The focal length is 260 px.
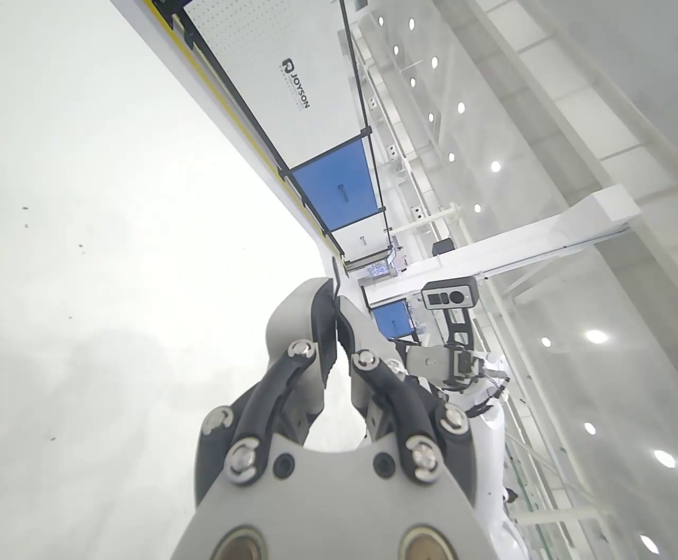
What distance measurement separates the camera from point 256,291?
36.4 cm

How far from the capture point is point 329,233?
323.5cm

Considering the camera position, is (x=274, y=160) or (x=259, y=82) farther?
(x=274, y=160)

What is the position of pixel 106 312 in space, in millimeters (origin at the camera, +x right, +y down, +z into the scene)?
(-155, 11, 163)

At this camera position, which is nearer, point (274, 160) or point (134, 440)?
point (134, 440)

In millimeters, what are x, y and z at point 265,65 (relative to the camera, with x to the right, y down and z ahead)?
(-433, -1477, 1527)

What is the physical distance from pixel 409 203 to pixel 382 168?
0.931 meters

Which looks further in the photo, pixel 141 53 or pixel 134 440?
pixel 141 53

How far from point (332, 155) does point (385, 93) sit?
14.389ft

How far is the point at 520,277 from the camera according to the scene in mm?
3970

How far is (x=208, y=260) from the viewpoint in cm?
28.1

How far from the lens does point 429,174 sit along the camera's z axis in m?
5.036

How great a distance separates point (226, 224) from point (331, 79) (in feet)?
6.302

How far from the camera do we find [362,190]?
8.605 feet

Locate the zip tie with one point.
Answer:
(336, 274)

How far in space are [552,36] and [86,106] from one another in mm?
4575

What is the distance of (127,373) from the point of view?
16.5cm

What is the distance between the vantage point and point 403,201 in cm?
496.4
